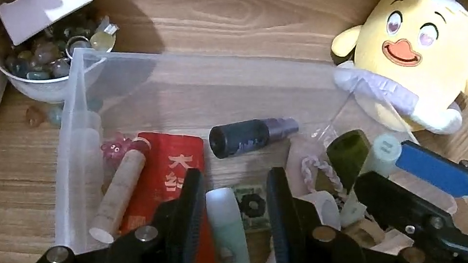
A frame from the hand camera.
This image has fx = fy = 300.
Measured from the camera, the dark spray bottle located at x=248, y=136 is twenty-four centimetres away.
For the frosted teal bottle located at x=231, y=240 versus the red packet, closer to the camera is the frosted teal bottle.
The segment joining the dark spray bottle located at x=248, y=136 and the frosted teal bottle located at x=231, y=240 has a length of nine centimetres.
